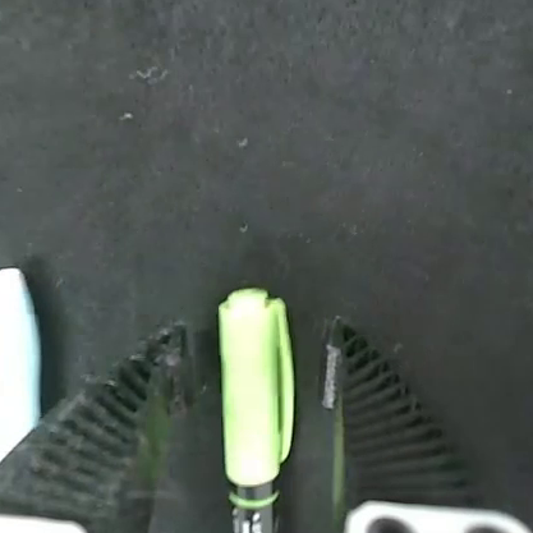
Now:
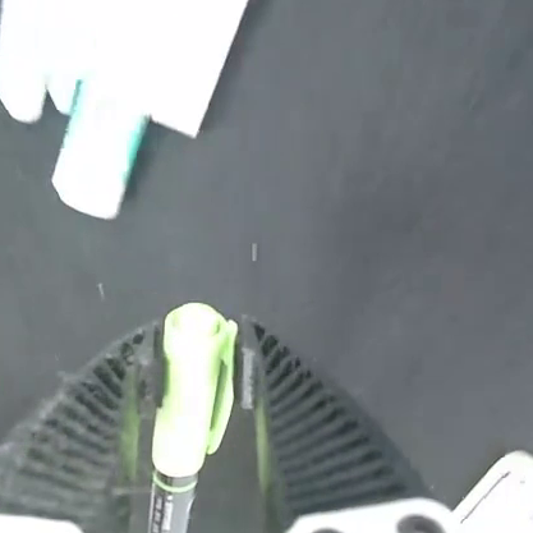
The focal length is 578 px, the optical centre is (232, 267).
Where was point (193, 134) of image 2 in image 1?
out of view
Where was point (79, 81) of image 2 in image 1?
out of view
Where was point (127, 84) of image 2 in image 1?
out of view
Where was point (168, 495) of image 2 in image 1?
moved
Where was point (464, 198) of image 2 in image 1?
out of view
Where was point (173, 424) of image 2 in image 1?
moved
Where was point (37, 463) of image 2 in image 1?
on the gripper
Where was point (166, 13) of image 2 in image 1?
out of view
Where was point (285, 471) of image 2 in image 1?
on the gripper
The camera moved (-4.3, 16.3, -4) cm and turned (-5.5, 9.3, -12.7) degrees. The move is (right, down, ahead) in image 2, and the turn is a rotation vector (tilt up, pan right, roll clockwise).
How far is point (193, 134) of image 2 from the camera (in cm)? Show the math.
Same point in image 1: out of view, so can't triangulate
Estimated depth ≈ 21.0 cm
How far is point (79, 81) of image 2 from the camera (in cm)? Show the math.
Same point in image 1: out of view, so can't triangulate
Estimated depth ≈ 19.0 cm
